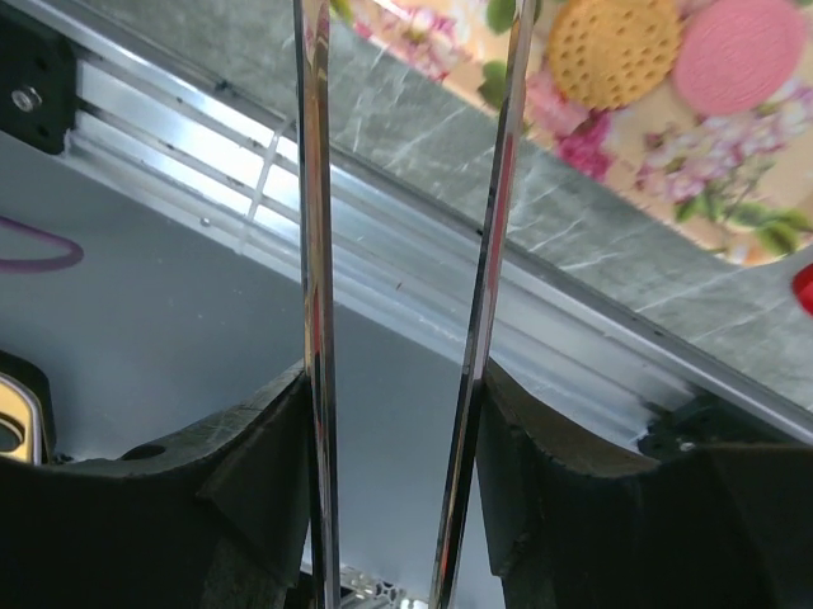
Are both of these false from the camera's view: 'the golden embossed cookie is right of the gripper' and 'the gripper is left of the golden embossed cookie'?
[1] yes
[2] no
[2] no
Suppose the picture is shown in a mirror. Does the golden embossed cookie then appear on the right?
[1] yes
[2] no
[2] no
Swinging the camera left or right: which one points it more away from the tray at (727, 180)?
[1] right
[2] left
[2] left
